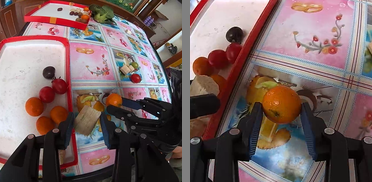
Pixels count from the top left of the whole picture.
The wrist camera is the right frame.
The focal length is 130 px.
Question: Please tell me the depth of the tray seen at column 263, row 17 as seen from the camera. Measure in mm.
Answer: around 198 millimetres

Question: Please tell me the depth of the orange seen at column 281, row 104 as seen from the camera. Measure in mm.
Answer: around 106 millimetres

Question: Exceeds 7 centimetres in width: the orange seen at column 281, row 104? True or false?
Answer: false

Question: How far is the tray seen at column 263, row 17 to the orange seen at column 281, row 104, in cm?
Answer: around 14.6 centimetres

